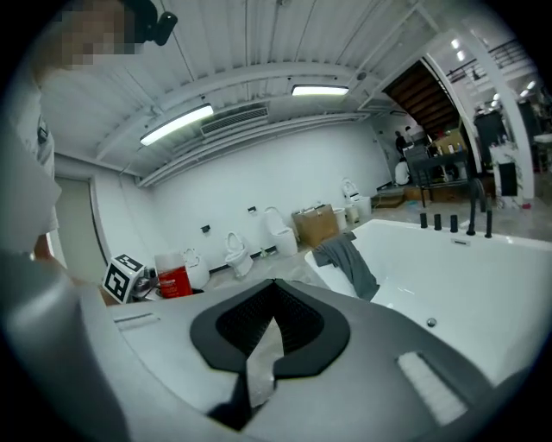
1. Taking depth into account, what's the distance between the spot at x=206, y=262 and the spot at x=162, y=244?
3.8ft.
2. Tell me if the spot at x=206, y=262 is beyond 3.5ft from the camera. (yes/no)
Yes.
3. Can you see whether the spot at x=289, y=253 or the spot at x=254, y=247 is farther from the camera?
The spot at x=254, y=247.
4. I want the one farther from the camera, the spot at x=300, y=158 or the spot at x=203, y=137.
The spot at x=300, y=158.
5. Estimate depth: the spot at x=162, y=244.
7.9ft.
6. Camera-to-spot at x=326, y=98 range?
7.5ft.
